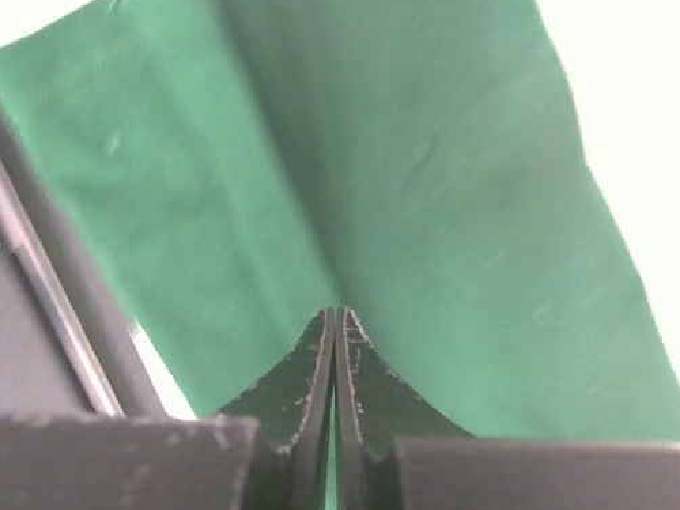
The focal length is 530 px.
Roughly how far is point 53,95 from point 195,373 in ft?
0.38

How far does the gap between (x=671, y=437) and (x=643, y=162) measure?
11.3cm

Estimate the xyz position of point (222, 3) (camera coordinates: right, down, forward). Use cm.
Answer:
(-3.9, -8.2, 17.3)

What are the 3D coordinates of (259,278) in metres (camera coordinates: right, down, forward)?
(-0.031, 0.009, 0.200)

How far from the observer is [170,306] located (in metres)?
0.20

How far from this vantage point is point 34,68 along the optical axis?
7.01 inches

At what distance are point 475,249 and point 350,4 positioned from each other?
3.70 inches

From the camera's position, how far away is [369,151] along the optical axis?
18.6 centimetres

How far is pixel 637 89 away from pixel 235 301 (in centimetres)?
16.1

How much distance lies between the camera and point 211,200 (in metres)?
0.19

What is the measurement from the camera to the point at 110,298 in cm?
21.2

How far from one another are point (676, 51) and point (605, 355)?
0.361ft

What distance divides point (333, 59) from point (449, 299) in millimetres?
96

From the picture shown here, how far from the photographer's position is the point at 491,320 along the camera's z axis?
0.20 meters

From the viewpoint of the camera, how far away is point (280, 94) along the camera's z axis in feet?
0.59

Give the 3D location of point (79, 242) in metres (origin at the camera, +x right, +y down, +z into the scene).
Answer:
(-0.103, -0.005, 0.206)

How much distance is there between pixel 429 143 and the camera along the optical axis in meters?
0.18

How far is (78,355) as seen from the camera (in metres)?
0.22
